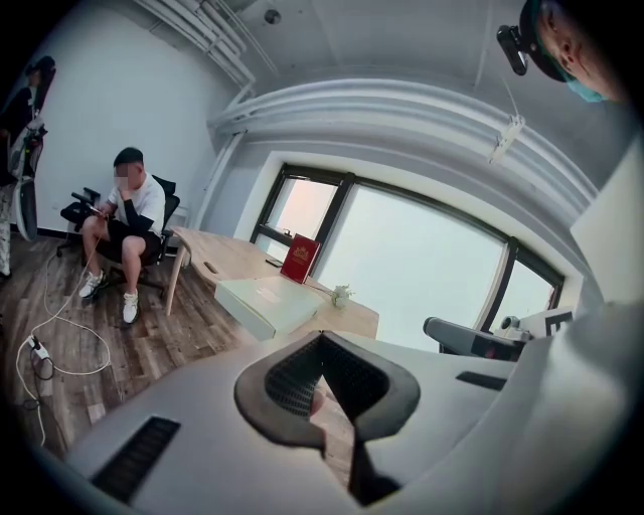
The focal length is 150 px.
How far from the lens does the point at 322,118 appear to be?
1.00 meters

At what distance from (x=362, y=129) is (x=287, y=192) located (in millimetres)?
1119

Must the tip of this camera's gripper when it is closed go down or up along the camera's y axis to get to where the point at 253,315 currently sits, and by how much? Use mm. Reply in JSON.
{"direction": "down", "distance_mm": 89}

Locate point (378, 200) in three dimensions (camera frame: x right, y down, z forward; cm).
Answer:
(55.9, -55.1, 138.6)

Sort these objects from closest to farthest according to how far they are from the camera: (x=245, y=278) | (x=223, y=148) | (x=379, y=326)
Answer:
(x=245, y=278)
(x=379, y=326)
(x=223, y=148)

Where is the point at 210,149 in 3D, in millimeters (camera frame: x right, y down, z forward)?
(-1616, -1572, 1645)

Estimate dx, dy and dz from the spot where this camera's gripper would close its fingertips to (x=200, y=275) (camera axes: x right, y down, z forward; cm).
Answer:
(-46.9, 1.7, 37.8)

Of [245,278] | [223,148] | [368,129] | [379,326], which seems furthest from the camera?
[223,148]

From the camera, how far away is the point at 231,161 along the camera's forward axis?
1788 millimetres

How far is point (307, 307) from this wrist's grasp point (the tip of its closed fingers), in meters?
0.40

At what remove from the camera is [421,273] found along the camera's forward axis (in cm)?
119.5

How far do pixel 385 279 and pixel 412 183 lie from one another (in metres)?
0.88

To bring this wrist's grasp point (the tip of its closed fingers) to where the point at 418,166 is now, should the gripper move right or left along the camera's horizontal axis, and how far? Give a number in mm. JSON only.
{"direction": "right", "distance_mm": 740}

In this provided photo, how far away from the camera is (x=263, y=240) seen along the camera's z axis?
1.85m

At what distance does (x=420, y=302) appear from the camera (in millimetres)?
1175

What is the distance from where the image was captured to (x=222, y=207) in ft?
5.79

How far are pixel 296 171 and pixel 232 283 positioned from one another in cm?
170.6

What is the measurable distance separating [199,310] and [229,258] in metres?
0.89

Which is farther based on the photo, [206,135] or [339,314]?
[206,135]

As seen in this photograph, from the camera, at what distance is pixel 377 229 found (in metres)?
1.37

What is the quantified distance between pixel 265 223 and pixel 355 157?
1.30 m

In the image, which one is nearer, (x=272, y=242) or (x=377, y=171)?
(x=377, y=171)

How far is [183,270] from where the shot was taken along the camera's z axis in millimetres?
1600

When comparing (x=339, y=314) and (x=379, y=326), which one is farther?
(x=379, y=326)

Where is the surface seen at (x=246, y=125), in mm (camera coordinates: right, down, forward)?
(-891, -1554, 1344)

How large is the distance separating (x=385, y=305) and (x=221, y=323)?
4.994ft

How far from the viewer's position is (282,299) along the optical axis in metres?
0.47
